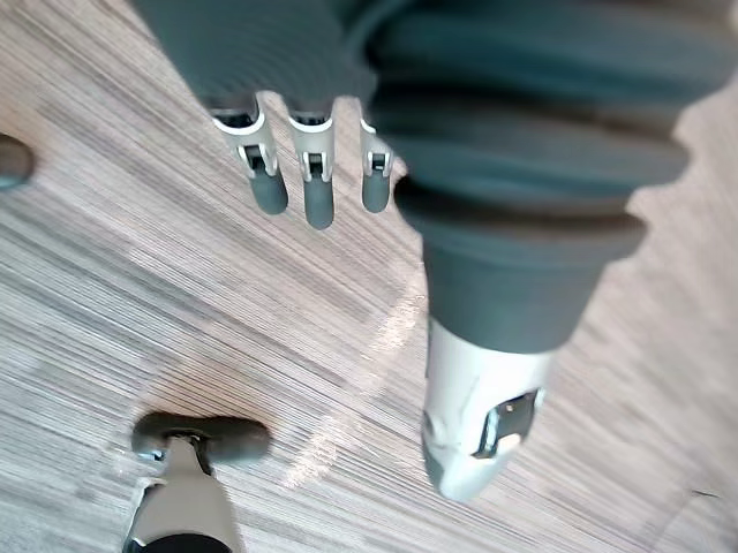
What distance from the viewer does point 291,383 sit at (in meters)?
0.584

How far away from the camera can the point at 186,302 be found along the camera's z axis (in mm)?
508

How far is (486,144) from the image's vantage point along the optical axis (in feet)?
0.171

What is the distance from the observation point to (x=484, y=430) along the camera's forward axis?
10.4 cm

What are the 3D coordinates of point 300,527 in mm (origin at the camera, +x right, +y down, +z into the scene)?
(-139, 435, 627)

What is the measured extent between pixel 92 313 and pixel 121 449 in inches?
8.14

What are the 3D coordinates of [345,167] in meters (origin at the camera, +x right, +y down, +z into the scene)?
(-0.054, -0.190, 0.572)

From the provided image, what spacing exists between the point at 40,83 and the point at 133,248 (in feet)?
0.686

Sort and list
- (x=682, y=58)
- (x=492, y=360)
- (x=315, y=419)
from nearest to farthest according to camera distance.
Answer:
(x=682, y=58) → (x=492, y=360) → (x=315, y=419)

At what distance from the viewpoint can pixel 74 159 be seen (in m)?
0.432

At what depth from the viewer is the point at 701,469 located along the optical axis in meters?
1.127

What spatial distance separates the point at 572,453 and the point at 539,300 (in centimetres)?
96.9

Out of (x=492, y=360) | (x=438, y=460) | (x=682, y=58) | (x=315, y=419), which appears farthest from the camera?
(x=315, y=419)

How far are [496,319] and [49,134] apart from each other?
572 mm

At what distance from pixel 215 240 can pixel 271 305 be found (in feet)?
0.416

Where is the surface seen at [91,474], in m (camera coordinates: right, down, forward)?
(-0.411, 0.274, 0.501)

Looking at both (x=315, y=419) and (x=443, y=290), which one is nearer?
(x=443, y=290)

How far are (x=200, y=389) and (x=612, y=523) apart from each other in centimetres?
108.0

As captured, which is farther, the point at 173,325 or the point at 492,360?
the point at 173,325

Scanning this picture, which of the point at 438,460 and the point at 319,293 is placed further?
the point at 319,293

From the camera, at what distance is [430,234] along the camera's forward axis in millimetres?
65

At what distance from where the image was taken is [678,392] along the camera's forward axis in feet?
3.415

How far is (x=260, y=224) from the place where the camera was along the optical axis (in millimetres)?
527
